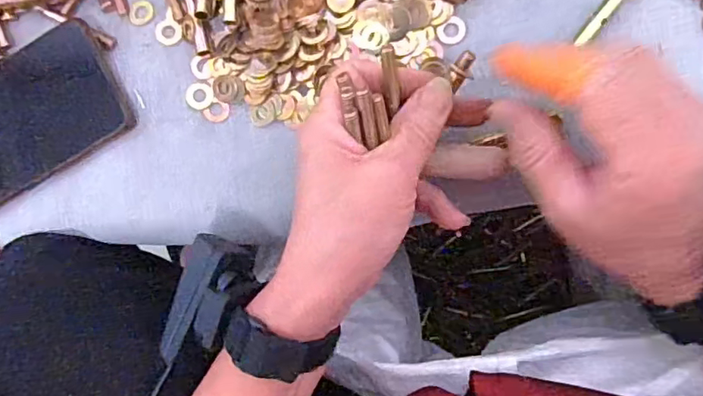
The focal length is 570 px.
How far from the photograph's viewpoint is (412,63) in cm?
34.2

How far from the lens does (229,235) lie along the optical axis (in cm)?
35.4

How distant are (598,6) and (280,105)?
7.51 inches

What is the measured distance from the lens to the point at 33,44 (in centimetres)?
35.2

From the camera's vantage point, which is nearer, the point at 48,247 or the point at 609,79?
the point at 609,79

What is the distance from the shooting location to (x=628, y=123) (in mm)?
244

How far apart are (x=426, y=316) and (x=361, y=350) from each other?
332mm

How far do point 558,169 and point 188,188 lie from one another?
0.213m

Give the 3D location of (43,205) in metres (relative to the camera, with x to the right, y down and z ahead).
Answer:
(-0.203, 0.005, 0.357)

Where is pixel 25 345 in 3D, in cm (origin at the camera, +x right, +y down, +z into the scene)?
(-32.3, 14.6, 53.3)

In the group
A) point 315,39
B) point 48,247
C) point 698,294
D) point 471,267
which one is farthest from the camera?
point 471,267

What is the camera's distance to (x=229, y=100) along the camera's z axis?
1.143ft

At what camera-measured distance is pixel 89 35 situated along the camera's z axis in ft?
1.143

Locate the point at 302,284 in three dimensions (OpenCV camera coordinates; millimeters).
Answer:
(-24, 42, 273)

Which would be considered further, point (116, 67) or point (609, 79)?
point (116, 67)

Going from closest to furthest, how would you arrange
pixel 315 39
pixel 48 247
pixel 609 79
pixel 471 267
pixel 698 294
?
pixel 609 79 → pixel 698 294 → pixel 315 39 → pixel 48 247 → pixel 471 267

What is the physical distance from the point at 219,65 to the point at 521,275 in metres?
0.432

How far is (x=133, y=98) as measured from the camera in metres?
0.346

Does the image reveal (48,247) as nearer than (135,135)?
No

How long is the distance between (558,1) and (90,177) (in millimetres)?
304

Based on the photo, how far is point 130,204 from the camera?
0.355 meters

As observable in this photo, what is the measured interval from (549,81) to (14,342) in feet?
1.746

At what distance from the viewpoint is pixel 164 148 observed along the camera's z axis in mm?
347
